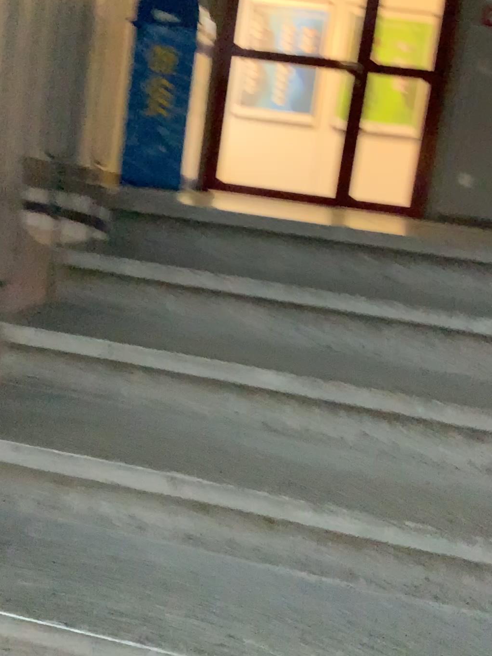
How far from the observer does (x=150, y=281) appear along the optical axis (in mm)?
2151

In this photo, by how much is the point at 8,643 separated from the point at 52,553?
19cm

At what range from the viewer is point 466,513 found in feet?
5.12

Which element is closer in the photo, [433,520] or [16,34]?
[433,520]

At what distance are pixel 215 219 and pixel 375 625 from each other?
140cm

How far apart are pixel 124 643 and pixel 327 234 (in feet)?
4.83

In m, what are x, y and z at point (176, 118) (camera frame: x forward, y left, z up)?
(4.10, 0.38, 1.13)

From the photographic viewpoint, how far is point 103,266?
215 centimetres

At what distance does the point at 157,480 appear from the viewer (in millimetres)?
1520

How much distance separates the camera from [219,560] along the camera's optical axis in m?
1.53

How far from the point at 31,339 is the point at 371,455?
87cm

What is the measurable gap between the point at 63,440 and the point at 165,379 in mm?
305

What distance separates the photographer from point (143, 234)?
7.83ft

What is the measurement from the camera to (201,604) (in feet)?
4.57

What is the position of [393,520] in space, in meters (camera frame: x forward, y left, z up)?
(1.51, -0.28, -0.36)

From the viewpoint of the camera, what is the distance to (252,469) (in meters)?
1.61

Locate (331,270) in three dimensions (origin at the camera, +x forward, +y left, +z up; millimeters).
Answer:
(2235, -247, 167)

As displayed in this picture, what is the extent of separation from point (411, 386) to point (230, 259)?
705mm

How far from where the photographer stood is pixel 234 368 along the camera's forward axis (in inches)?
71.8
